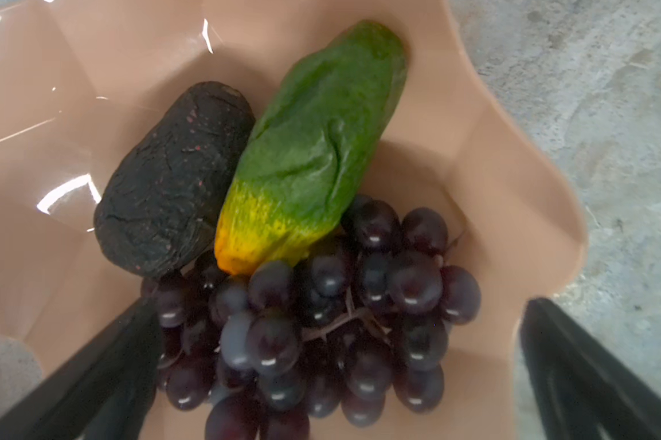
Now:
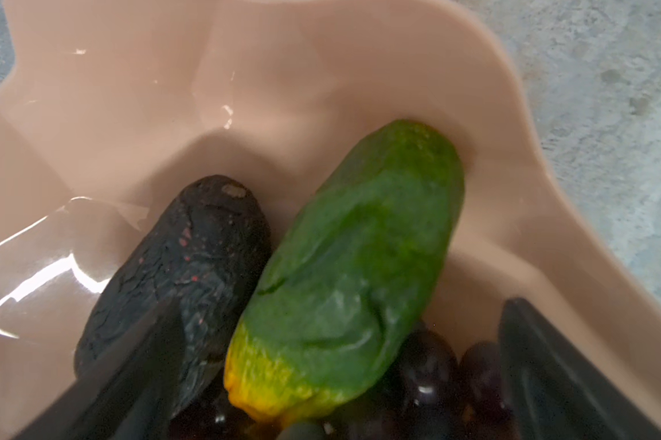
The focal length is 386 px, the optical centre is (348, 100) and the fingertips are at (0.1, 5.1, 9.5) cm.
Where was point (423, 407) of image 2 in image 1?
[371, 251]
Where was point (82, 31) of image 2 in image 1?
out of view
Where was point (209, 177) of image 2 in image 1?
[211, 81]
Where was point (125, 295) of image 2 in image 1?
[141, 160]
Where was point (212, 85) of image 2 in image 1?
[218, 5]
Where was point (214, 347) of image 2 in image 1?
[209, 210]
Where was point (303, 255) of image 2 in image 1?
[285, 100]
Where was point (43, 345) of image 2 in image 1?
[65, 221]
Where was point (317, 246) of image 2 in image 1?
[295, 92]
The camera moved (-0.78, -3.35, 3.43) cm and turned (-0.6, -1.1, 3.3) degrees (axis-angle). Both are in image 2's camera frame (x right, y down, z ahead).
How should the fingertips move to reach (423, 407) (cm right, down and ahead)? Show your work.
Match in image 1: (371, 251)
Lens distortion: small
With the camera's turn undone = (371, 251) rotated by (0.6, 1.1, -3.3) degrees = (387, 245)
Parallax in y = 245 - 407 = -162 px
Pixels from centre = 245 - 100 = 145 px
Depth = (focal length * move down - pixels from centre * move ahead) / parallax = (386 * (-3.35) - 145 * 3.43) / (-162) = (-1293.1 - 497.35) / (-162) = -1790.45 / (-162) = 11.1 cm
Right of the camera ~ 2.2 cm
Down from the camera ~ 8.3 cm
From the fingertips = (right, down, depth) - fingertips = (2.2, 8.3, 11.1) - (0.1, 5.1, 9.5) = (2.1, 3.2, 1.6) cm
Between the fingers? no
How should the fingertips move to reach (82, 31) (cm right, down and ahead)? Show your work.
Match in image 1: out of view, so can't triangulate
Estimated depth ~ 11.4 cm
Right of the camera = (x - centre x) * depth / focal length = (82 - 348) * 11.4 / 386 = -7.9 cm
Down from the camera = (y - centre y) * depth / focal length = (31 - 100) * 11.4 / 386 = -2.0 cm
From the fingertips = (right, down, depth) - fingertips = (-7.9, -2.0, 11.4) - (0.1, 5.1, 9.5) = (-8.0, -7.1, 1.9) cm
Between the fingers? no
